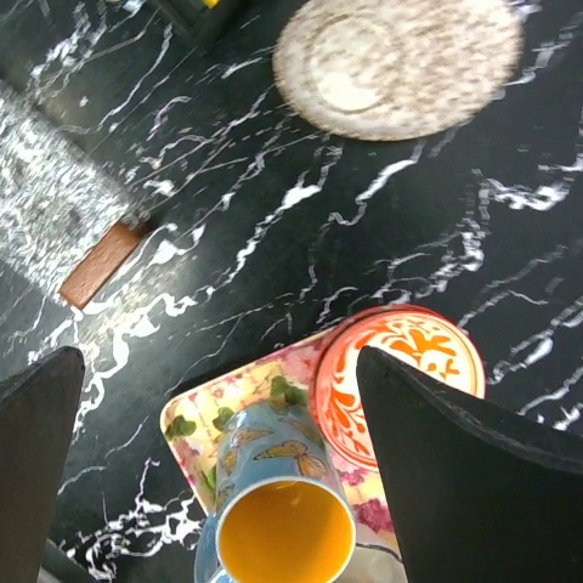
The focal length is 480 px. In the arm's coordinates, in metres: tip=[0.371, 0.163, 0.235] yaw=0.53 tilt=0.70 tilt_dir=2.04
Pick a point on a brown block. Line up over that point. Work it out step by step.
Brown block: at (118, 243)
Spot straight below the gripper: (212, 273)
Error right in the image ≈ -0.056 m
Error up in the image ≈ 0.029 m
Image right, in the arm's axes = (cos(yaw), sin(yaw)) = (cos(0.53), sin(0.53)) = (0.863, 0.506)
Image up, in the arm's axes = (-sin(yaw), cos(yaw)) = (-0.506, 0.863)
Move = error right · image right + error up · image up = -0.056 · (0.863, 0.506) + 0.029 · (-0.506, 0.863) = (-0.063, -0.003) m
Goal = tip + move = (0.371, 0.163) + (-0.063, -0.003) = (0.308, 0.160) m
Length of the move = √((-0.063)² + (-0.003)²) = 0.063 m
Lined up already (within 0.02 m)? 0.063 ≥ 0.02, so no
